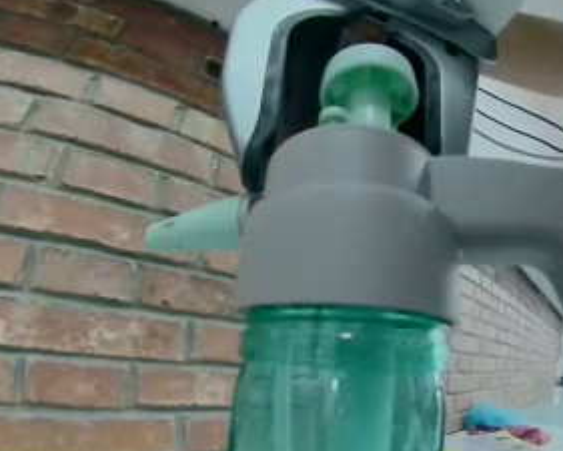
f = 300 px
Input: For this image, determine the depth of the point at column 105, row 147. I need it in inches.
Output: 14.4 inches
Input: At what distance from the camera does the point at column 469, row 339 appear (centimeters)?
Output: 75.6 centimeters
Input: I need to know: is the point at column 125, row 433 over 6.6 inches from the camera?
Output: yep
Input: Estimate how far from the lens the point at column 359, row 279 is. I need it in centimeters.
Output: 7.2 centimeters
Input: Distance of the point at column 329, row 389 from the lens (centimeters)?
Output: 6.2 centimeters
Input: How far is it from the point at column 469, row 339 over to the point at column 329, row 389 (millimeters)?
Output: 933 millimeters
